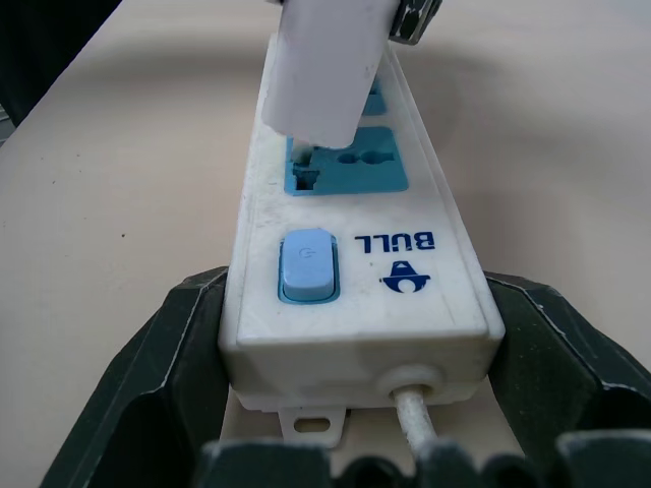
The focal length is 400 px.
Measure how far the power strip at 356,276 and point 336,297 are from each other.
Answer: Approximately 0.7 cm.
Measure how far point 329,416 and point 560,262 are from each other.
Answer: Approximately 8.7 cm.
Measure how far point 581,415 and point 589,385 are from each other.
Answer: Approximately 0.5 cm.
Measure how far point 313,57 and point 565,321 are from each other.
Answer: Approximately 6.5 cm.
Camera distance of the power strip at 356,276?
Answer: Approximately 8.2 cm.
